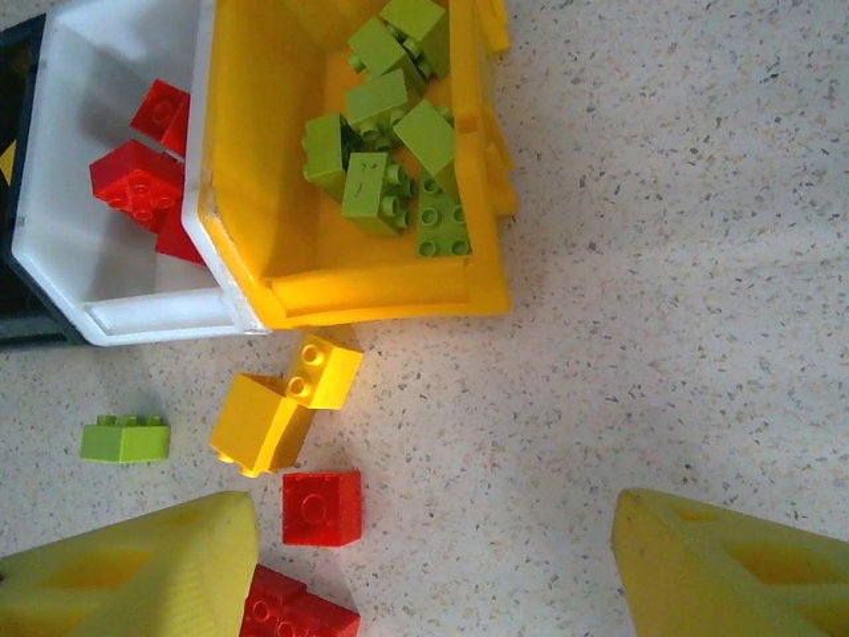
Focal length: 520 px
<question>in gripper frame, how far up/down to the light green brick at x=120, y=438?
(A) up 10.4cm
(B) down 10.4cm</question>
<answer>B</answer>
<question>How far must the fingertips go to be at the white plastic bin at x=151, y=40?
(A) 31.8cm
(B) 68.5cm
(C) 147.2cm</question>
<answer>A</answer>
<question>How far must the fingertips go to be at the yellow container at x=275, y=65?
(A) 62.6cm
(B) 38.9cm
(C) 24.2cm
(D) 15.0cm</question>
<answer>C</answer>
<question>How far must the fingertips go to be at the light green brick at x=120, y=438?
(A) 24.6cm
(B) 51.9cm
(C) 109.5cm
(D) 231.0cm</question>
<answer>A</answer>
